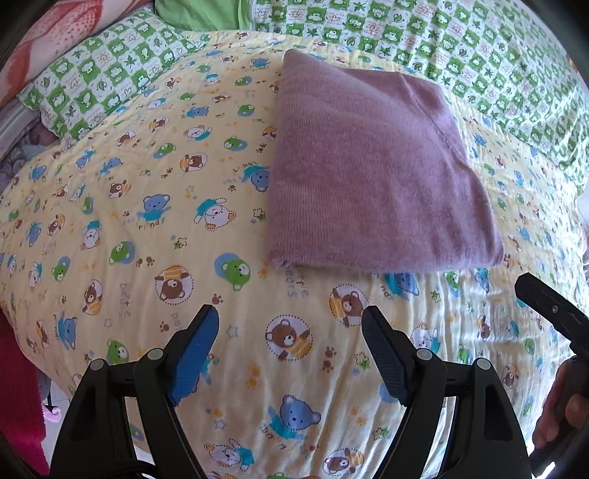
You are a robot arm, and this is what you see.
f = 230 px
depth of the point at x=391, y=315
The camera sees the point at x=391, y=315 at a depth of 6.2 inches.
Estimate how far from the lens the point at x=340, y=427 is.
Looking through the camera, the point at x=340, y=427 is about 4.6 inches away.
Guess how far the point at x=278, y=250 is from the lens.
The camera's distance to the point at x=278, y=250 comes out to 5.7 inches.
Tell me which of the point at x=163, y=248 and the point at x=159, y=334 is more distant from the lens.
Depth comparison of the point at x=163, y=248 and the point at x=159, y=334: the farther is the point at x=163, y=248.
From this vantage point, how far off is the point at x=474, y=290?
The distance between the lens and the point at x=474, y=290 is 7.1 inches.
Judging from the image, how far is the point at x=159, y=334 from the point at x=474, y=290?
The Euclidean distance from the point at x=159, y=334 to the point at x=474, y=290 measures 11.6 inches.
how far away is the point at x=163, y=268 from the camera in this shot
Judging by eye, the point at x=163, y=268 is 6.2 inches from the camera.
